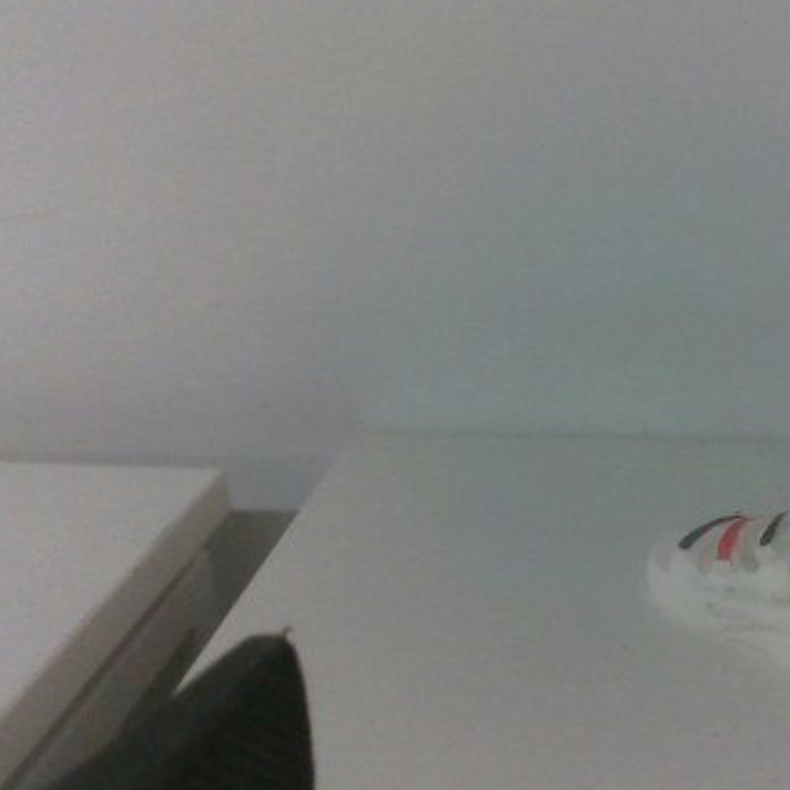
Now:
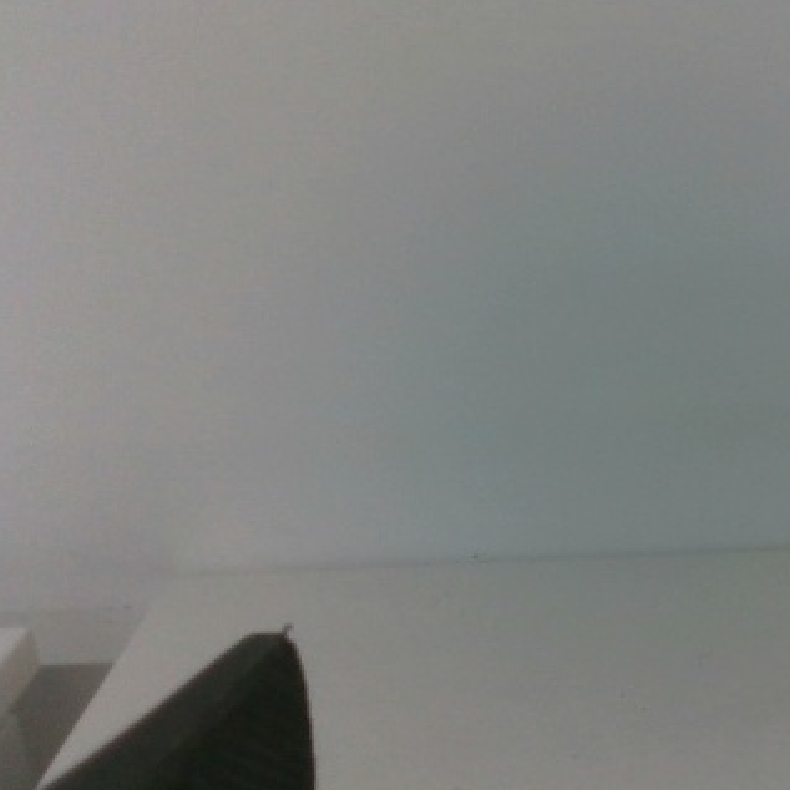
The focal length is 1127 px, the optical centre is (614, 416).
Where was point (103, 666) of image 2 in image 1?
[288, 515]
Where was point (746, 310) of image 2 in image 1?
out of view
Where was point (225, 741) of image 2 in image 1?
on the gripper
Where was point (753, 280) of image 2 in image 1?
out of view
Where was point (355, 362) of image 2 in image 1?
[540, 229]
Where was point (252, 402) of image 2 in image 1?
[438, 265]
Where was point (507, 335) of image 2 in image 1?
[695, 207]
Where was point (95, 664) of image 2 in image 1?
[282, 512]
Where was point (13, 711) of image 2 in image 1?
[205, 548]
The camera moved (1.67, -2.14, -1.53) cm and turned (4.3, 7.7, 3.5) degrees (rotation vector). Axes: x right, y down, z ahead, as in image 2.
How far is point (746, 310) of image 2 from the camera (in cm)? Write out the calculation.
In image 1: out of view, so can't triangulate
Depth by eye: about 64.8 cm
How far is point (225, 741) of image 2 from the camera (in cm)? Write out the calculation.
In image 1: it moves with the camera, so can't triangulate
Depth by eye: about 9.9 cm
